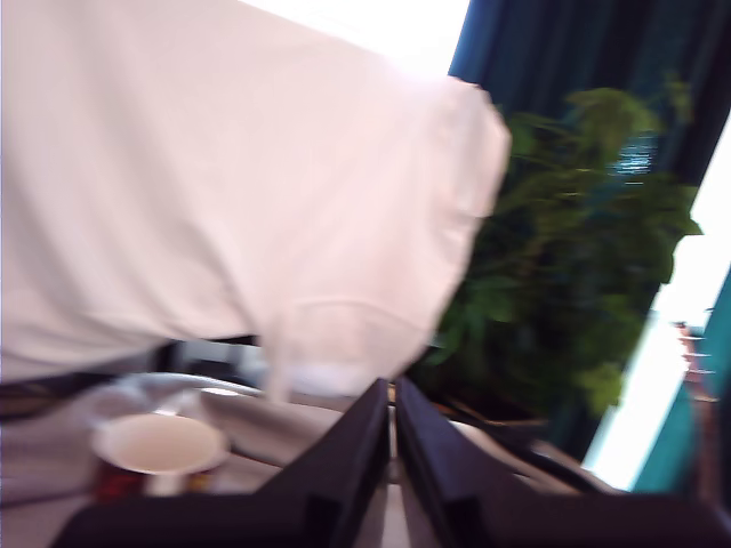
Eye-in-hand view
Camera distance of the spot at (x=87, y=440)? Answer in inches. 15.9 in
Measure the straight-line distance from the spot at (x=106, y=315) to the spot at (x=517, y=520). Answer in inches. 19.0 in
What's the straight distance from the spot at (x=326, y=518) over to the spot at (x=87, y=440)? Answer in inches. 16.2 in
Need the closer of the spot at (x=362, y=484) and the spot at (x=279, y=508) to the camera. the spot at (x=279, y=508)
